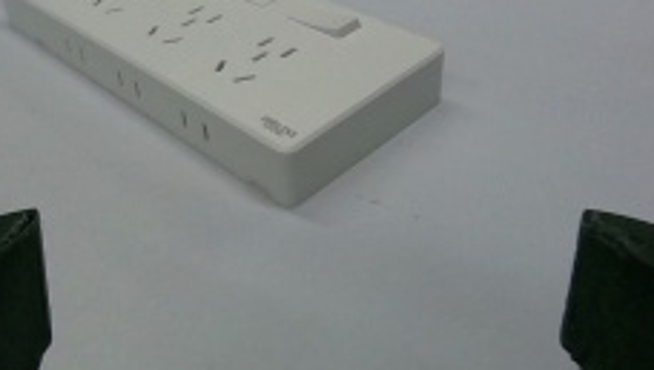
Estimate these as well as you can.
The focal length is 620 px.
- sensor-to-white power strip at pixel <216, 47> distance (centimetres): 24.4
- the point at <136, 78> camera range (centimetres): 24.3
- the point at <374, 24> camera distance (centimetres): 25.4
